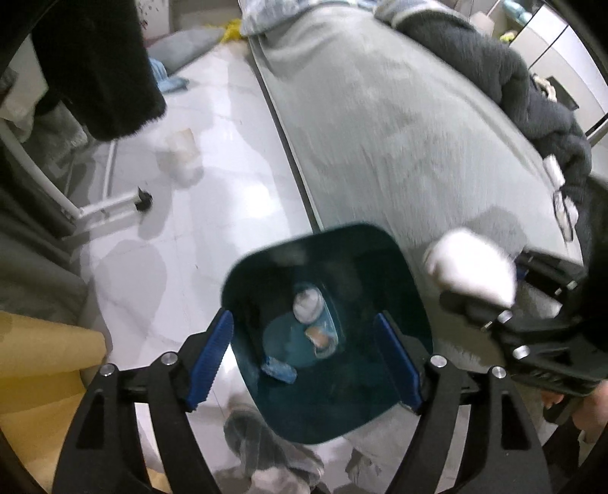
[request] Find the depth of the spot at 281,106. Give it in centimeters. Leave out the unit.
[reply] 53.2
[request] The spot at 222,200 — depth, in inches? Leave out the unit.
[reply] 21.6
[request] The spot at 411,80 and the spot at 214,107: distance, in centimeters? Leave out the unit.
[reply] 67.1
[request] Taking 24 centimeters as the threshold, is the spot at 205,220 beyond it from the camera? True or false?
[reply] True.
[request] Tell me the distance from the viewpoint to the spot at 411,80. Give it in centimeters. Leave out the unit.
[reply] 21.2
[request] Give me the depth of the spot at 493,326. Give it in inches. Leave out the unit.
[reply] 3.9
